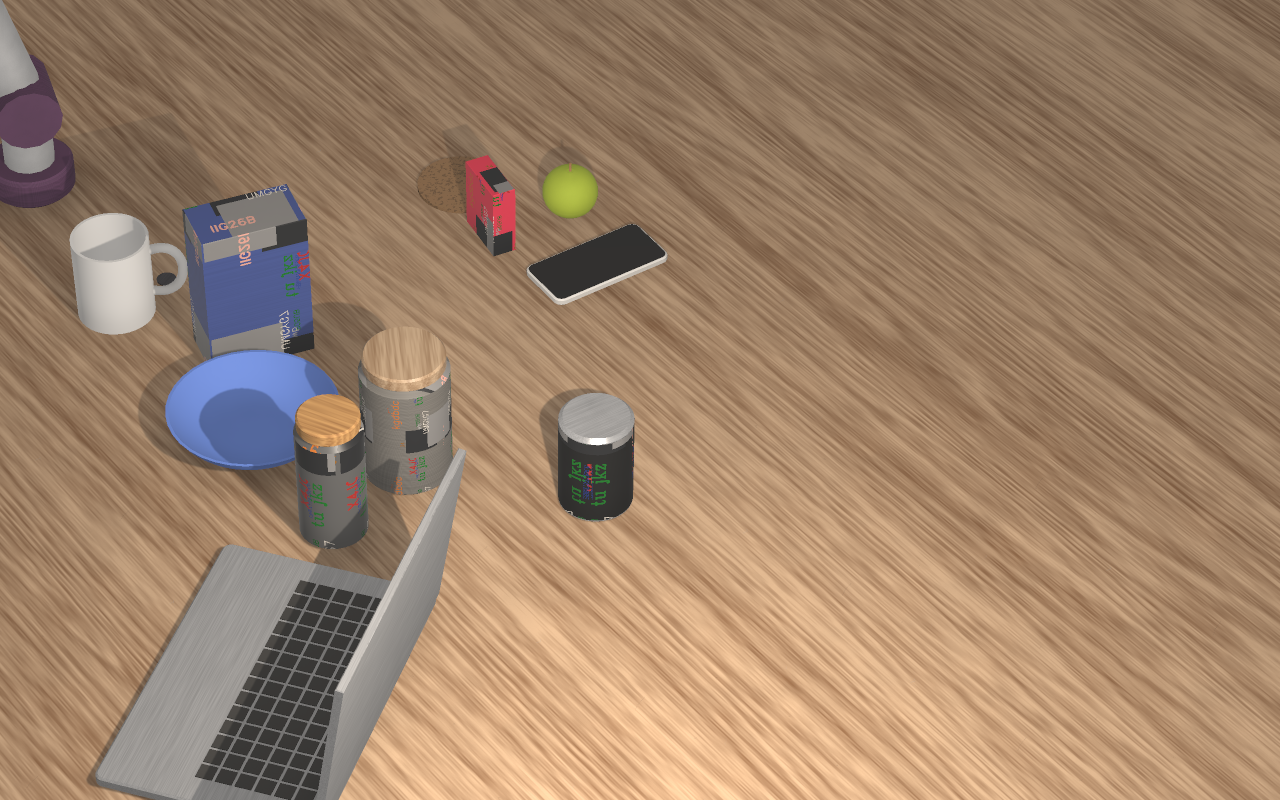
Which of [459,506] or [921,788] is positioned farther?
[459,506]

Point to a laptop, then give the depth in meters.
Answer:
(279,673), 3.247 meters

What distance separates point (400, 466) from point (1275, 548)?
85.7 centimetres

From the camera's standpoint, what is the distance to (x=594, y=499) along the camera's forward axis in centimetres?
339.9

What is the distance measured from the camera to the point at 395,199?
12.448 feet

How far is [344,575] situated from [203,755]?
0.259 metres

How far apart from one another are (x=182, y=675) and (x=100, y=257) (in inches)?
23.08

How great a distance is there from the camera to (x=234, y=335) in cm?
355.3

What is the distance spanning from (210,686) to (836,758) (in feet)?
1.907

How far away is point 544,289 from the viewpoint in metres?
3.676

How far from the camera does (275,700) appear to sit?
3.222 metres

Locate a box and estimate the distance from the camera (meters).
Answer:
(249,274), 3.509 meters

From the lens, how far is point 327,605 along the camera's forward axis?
10.878 feet

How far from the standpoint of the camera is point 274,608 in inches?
130.37

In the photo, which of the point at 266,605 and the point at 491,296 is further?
the point at 491,296

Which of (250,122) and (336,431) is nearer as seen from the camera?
(336,431)

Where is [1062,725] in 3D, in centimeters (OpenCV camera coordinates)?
(39.0, 30.1, 323.2)

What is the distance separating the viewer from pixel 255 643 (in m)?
3.277

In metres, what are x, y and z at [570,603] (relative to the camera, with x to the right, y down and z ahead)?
(-0.066, 0.194, 3.340)
